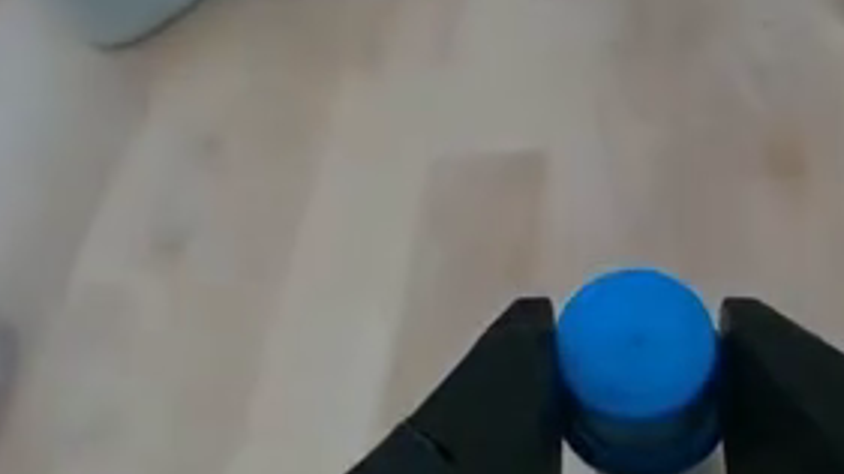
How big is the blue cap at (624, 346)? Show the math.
Actual size ≈ 1.5 cm
Edges: (560, 346), (716, 346)
Size in the image = 716 − 560 = 156 px
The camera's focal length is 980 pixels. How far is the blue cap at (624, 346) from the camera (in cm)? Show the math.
Distance = focal length × actual size / size in the image = 980 × 1.5 / 156 = 9.4 cm
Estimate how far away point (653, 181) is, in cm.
34.3
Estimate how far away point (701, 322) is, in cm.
9.6
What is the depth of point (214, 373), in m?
0.334
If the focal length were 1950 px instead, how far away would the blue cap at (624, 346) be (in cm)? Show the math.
Distance = focal length × actual size / size in the image = 1950 × 1.5 / 156 = 18.8 cm
